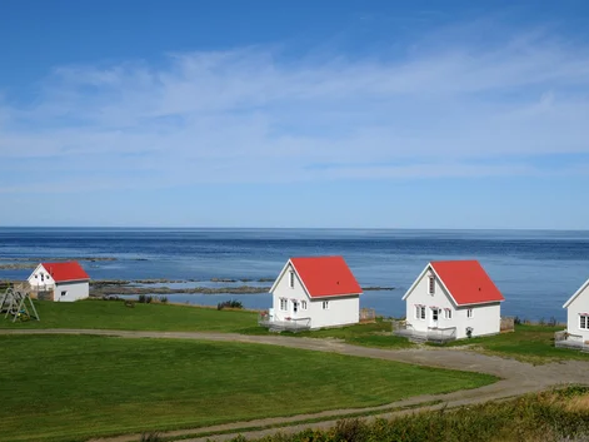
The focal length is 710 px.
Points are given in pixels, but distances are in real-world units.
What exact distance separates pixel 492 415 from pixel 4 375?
2536cm

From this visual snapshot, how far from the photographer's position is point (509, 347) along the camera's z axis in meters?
48.9

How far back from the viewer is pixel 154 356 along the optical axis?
43.5 m

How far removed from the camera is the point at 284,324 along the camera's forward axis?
59.0m

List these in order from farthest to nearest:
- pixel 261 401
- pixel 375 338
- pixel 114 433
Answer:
pixel 375 338 > pixel 261 401 > pixel 114 433

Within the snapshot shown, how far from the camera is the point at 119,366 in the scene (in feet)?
131

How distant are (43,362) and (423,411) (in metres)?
24.4

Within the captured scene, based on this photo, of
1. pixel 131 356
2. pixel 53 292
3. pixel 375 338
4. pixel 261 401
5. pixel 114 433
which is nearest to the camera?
pixel 114 433

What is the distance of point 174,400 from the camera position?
31.4m

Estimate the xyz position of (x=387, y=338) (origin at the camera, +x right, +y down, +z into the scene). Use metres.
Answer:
(7.10, 9.02, 53.99)

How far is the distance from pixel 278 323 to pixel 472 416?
38.0m

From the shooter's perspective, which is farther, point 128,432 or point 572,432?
point 128,432

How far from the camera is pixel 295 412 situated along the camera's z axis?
28.6 meters

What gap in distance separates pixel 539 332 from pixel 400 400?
1125 inches

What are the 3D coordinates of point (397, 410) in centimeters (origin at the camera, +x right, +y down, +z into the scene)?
(419, 772, 2877)

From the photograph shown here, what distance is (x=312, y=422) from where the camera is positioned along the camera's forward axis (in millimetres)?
26496

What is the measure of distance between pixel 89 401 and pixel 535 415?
18.5 metres

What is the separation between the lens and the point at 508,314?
7705 centimetres

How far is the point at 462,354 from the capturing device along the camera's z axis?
46.4 m

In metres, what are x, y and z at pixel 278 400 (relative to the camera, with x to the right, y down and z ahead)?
(-0.72, 8.02, 31.76)

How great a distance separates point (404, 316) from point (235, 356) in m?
37.7

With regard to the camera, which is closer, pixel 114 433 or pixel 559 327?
pixel 114 433

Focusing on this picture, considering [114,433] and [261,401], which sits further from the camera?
[261,401]
